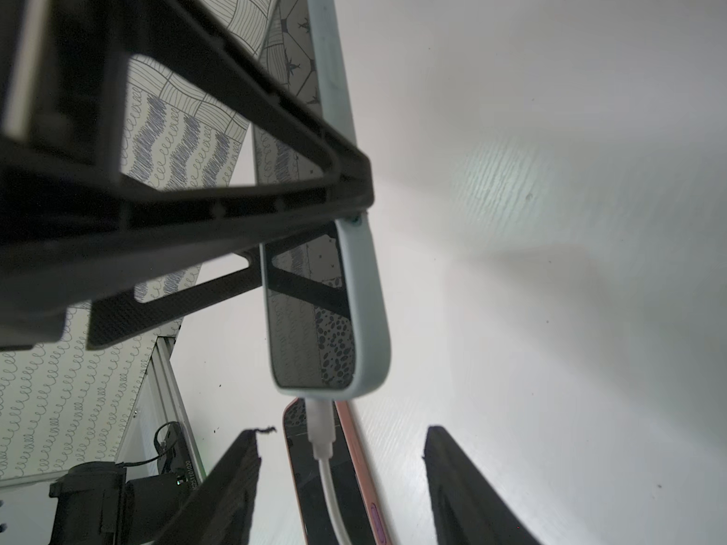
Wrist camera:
(1) Distance of the surface at column 693, row 383 from the lens? Reply in plain English.
Solution: Maybe 137 mm.
(2) Distance of the surface at column 680, row 301 from the lens? Reply in plain English.
Solution: Maybe 145 mm.
(3) Distance of the surface at column 697, row 501 from the lens? Reply in plain English.
Solution: Maybe 130 mm.
